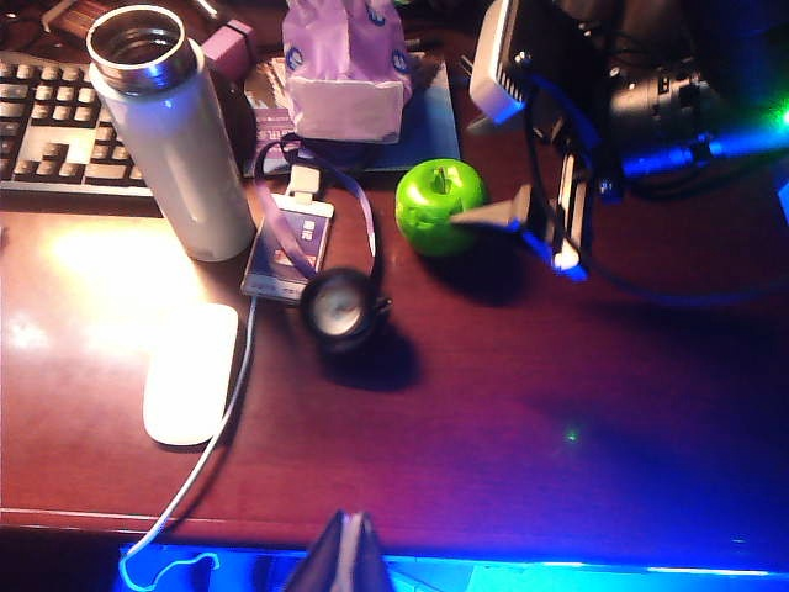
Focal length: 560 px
Would it be false to say the white mouse at pixel (185, 400) is to the right of the apple at pixel (441, 188) from the camera's view? Answer: yes
Cropping away the half of the image with the white mouse at pixel (185, 400), which half would be kept, left or right? Answer: right
If this photo were flipped upside down, would the white mouse at pixel (185, 400) appear below the apple at pixel (441, 188)? Answer: no
